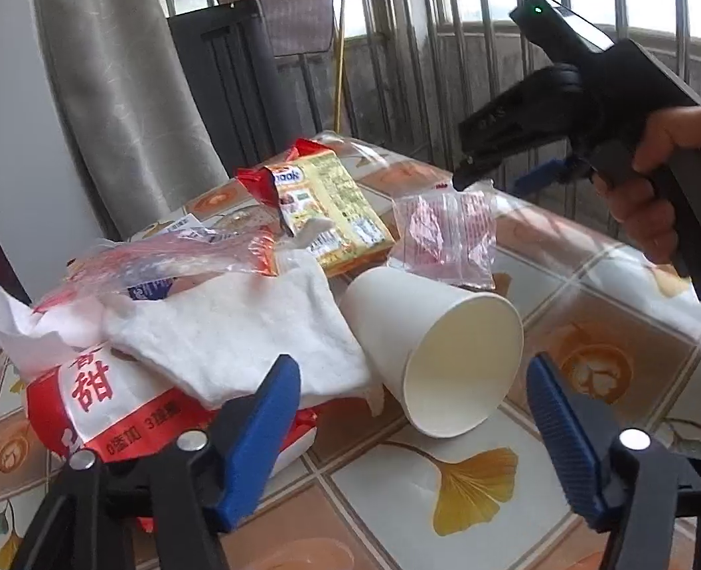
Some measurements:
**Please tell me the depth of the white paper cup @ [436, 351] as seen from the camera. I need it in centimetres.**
16.2

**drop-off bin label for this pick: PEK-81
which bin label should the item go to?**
bin PEK-81

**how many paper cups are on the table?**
There is one paper cup.

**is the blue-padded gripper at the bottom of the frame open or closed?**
The gripper is open.

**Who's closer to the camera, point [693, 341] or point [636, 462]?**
point [636, 462]

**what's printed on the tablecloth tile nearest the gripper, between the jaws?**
a yellow ginkgo leaf

